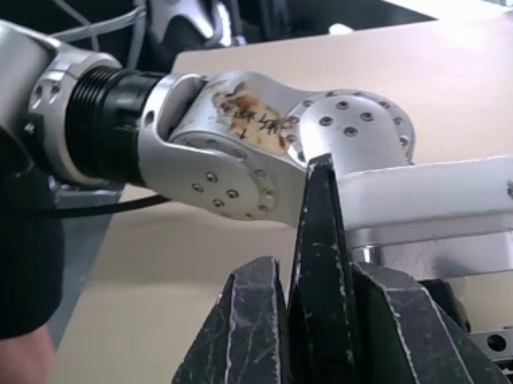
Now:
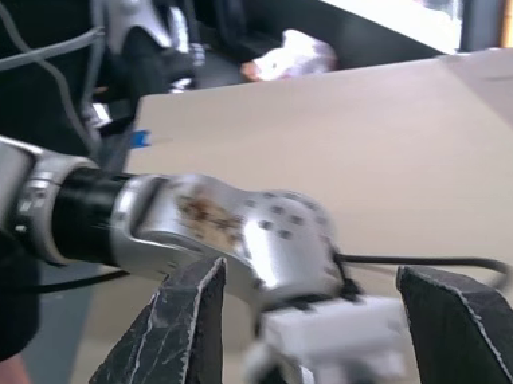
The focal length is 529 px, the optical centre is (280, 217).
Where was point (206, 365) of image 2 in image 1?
on the gripper
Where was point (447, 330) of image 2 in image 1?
on the gripper
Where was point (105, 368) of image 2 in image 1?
on the gripper
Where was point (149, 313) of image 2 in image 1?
on the gripper
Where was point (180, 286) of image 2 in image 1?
on the gripper
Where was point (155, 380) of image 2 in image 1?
on the gripper
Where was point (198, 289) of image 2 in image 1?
on the gripper
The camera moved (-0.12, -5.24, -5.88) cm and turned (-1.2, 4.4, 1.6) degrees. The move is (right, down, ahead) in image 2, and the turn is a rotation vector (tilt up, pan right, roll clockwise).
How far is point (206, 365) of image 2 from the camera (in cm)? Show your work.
Same point in image 1: it moves with the camera, so can't triangulate
Depth by eye ≈ 7.4 cm
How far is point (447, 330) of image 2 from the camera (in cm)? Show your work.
Same point in image 1: it moves with the camera, so can't triangulate
Depth by eye ≈ 8.2 cm
